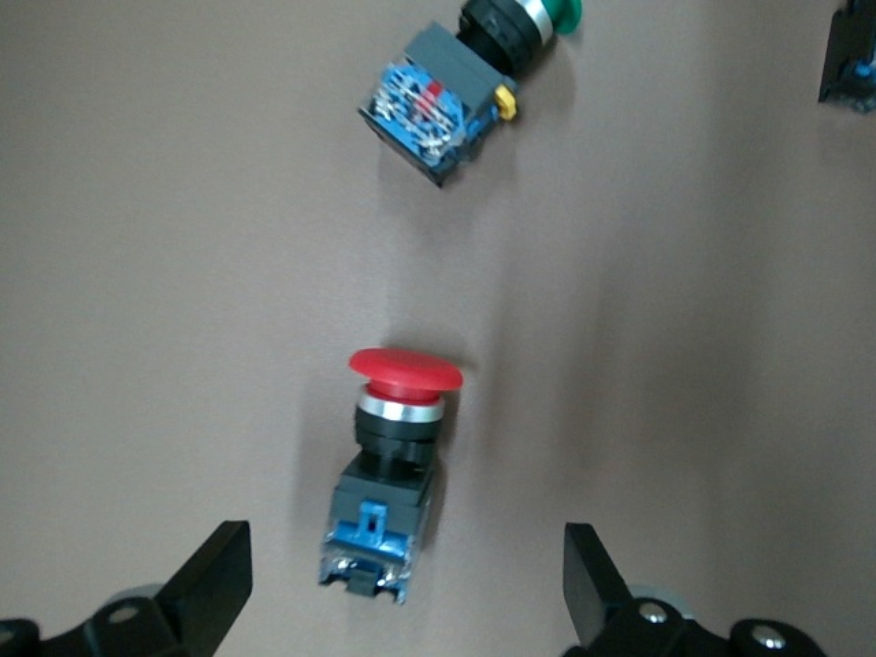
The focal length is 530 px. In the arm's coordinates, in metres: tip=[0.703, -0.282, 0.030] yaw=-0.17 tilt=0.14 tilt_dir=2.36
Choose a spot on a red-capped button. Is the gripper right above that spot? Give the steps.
Red-capped button: at (396, 459)
Where the gripper would land: (410, 530)
Error right in the image ≈ -0.005 m
Error up in the image ≈ 0.022 m
Image right, in the arm's axes = (cos(yaw), sin(yaw)) = (cos(-0.17), sin(-0.17)) = (0.986, -0.169)
Image up, in the arm's axes = (-sin(yaw), cos(yaw)) = (0.169, 0.986)
Move = error right × image right + error up × image up = -0.005 × (0.986, -0.169) + 0.022 × (0.169, 0.986) = (-0.001, 0.023) m
Goal = tip + move = (0.703, -0.282) + (-0.001, 0.023) = (0.702, -0.259) m
Distance to move = √((-0.001)² + 0.023²) = 0.023 m
Lined up (within 0.02 m)? 0.023 ≥ 0.02, so no
